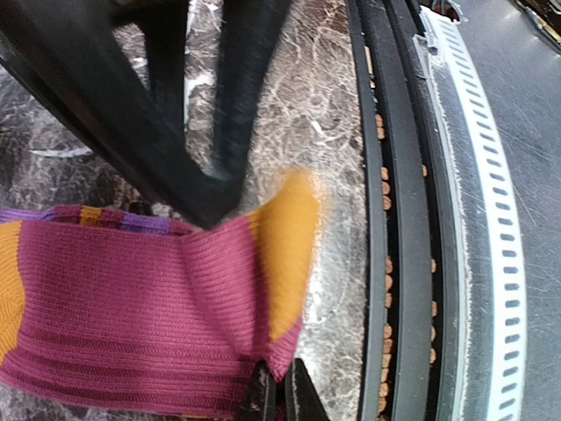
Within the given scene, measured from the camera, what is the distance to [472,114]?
186 mm

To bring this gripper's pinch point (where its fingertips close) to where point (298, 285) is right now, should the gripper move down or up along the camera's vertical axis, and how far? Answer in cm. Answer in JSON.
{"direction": "up", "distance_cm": 3.0}

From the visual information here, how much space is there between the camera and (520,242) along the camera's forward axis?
0.516 feet

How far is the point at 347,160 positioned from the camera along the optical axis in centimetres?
15.4

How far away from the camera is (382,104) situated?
0.175 metres

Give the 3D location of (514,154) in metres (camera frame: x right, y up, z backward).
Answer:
(0.191, 0.045, -0.183)

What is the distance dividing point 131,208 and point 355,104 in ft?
0.445

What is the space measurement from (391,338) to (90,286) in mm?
138

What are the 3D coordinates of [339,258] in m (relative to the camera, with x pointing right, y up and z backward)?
(0.031, -0.022, -0.136)

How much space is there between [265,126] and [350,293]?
0.092 meters

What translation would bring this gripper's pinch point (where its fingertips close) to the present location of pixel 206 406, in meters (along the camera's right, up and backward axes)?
(-0.027, -0.021, -0.004)

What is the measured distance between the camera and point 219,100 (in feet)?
0.218

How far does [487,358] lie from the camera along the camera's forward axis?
0.128m

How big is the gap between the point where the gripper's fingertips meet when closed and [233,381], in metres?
0.021

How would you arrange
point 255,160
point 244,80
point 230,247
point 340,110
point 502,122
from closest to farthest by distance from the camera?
point 244,80, point 230,247, point 255,160, point 340,110, point 502,122

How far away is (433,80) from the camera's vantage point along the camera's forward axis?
0.186 metres

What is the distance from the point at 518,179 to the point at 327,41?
0.577ft

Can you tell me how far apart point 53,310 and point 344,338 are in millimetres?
125

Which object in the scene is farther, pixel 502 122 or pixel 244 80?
pixel 502 122

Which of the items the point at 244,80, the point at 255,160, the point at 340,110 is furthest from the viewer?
the point at 340,110

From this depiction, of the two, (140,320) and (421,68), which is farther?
(421,68)

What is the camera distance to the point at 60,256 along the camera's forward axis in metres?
0.102

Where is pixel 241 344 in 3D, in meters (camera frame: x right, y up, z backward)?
(-0.011, -0.045, -0.095)

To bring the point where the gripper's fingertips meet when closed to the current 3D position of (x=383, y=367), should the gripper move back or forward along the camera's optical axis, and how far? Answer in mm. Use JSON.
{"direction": "forward", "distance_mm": 39}

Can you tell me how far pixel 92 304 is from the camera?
9.9cm

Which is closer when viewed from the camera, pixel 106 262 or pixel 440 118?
pixel 106 262

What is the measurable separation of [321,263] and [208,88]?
110mm
